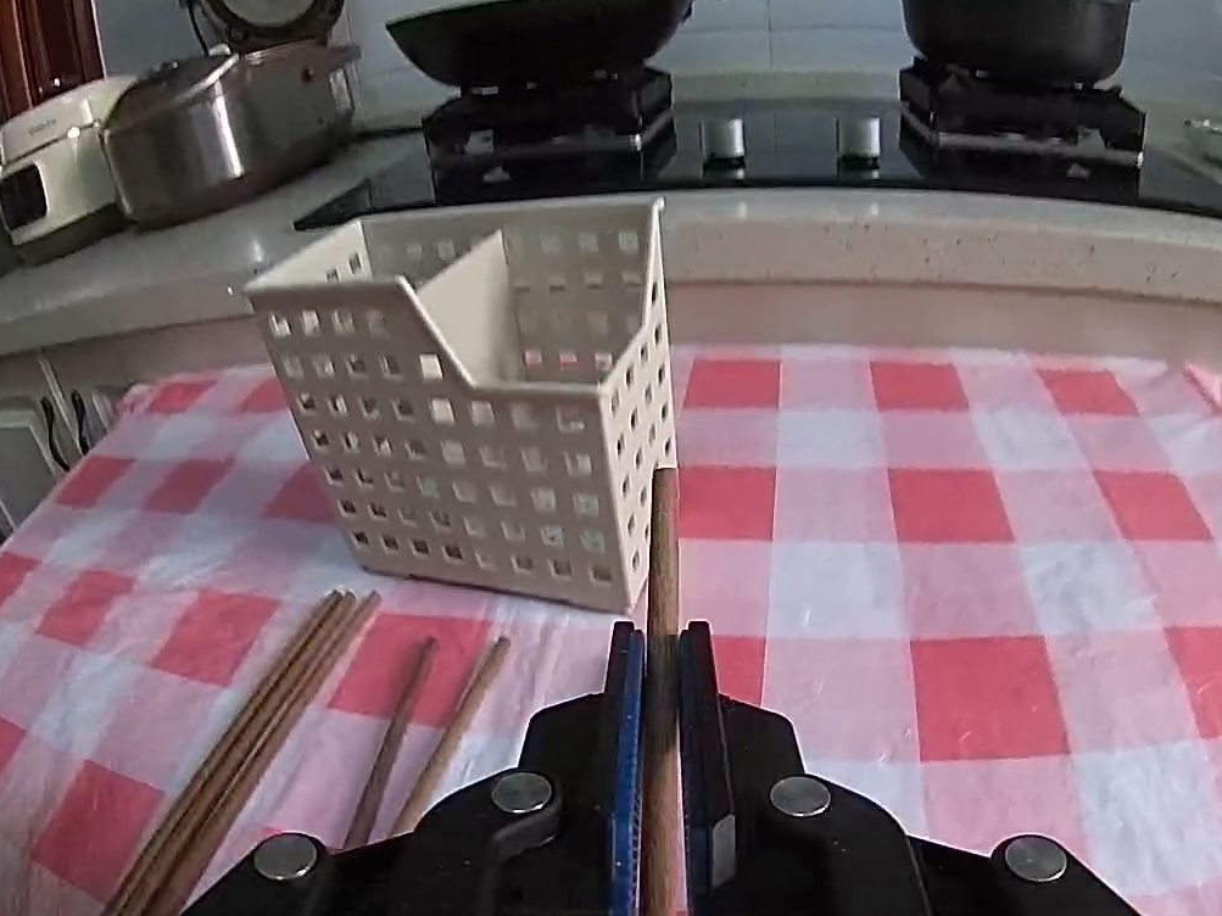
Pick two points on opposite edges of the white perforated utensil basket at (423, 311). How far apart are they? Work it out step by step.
Physical size ≈ 16.4 cm
Edge pixels: (451, 210), (474, 586)
Size in the image = √((474 − 451)² + (586 − 210)²) = 377 px
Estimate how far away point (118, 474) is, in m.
0.445
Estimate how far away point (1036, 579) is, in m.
0.295
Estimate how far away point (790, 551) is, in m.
0.328
